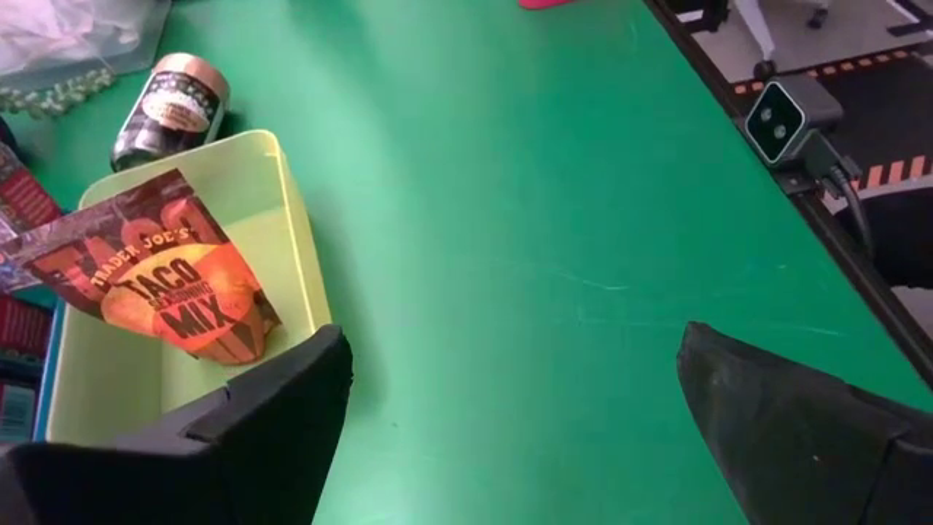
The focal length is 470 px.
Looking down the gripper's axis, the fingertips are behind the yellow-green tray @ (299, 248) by 161 mm.
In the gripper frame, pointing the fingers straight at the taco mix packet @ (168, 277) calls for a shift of 165 mm left and 31 mm down.
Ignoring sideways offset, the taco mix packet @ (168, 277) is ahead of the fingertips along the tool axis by 125 mm.
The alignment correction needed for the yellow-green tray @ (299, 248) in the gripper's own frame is 109 mm left and 27 mm down.
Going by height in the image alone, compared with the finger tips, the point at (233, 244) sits higher.
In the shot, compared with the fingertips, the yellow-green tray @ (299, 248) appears higher.
